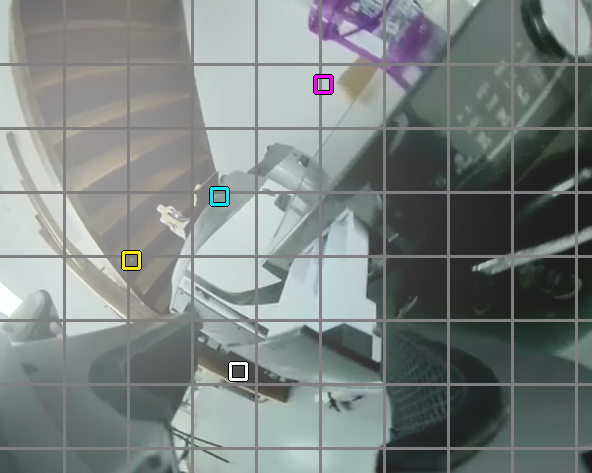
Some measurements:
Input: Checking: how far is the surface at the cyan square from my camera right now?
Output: Roughly 0.65 m
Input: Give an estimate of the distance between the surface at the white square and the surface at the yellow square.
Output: Roughly 1.10 m
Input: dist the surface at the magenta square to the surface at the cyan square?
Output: Roughly 1.21 m
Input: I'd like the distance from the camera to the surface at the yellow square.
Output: Roughly 1.17 m
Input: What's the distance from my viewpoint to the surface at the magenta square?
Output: Roughly 1.25 m
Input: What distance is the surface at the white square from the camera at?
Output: Roughly 1.40 m
